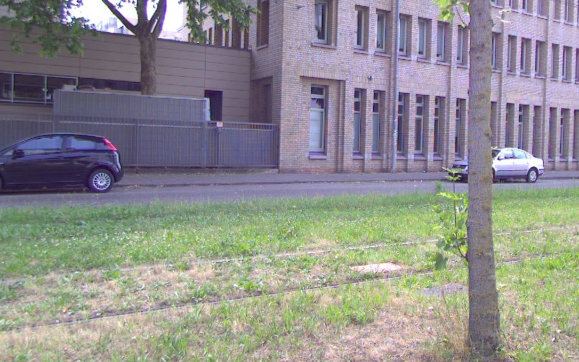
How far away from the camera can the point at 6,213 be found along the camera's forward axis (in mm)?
8795

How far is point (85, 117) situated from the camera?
1788 cm

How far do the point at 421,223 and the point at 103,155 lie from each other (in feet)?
28.5

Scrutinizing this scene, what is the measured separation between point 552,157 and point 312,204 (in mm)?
24289

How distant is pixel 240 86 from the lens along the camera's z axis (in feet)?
77.5

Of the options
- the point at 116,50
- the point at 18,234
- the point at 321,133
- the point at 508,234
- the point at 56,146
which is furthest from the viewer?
the point at 321,133

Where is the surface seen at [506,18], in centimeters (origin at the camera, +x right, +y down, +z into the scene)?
(136, -97, 314)

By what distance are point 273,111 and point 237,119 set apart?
5.76 feet

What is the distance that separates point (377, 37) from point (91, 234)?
1963cm

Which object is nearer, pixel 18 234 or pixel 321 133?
pixel 18 234

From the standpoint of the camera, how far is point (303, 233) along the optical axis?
7614 mm

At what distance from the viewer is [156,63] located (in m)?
21.8

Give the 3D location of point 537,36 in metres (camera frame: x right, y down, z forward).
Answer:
(14.01, -7.82, 28.47)

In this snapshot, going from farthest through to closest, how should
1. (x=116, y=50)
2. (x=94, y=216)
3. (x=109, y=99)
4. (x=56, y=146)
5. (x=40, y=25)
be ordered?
(x=116, y=50) > (x=109, y=99) > (x=40, y=25) > (x=56, y=146) > (x=94, y=216)

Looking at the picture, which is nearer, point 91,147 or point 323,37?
point 91,147

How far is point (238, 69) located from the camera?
23498 mm

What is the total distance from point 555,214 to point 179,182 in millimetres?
10646

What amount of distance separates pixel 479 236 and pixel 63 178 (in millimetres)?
10234

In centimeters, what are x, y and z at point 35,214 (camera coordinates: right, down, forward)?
(-414, 51, 894)

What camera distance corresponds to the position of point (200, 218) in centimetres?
885

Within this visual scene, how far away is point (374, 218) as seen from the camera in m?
8.96

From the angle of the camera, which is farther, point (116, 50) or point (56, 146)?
point (116, 50)

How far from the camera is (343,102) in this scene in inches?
889
